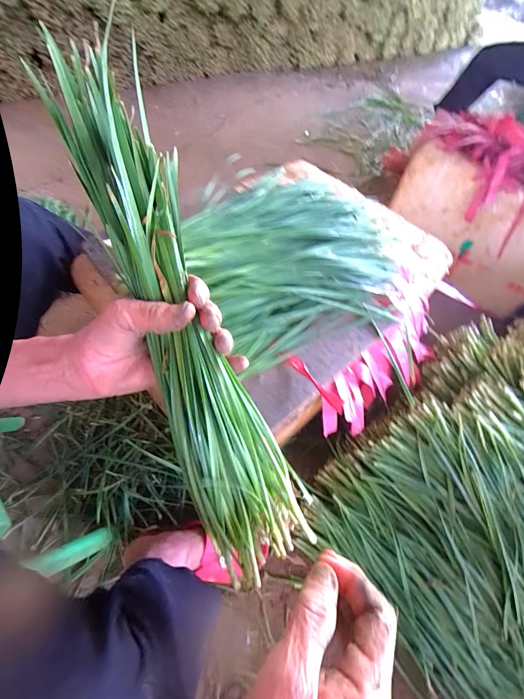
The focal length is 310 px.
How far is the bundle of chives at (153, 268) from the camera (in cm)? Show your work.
Edges: (40, 21), (258, 583)
Actual size ≈ 45.4 cm
Size in pixels = √((258 − 40)² + (583 − 21)²) = 603 px
Distance from the camera = focal length × actual size / size in pixels = 310 × 45.4 / 603 = 23.3 cm
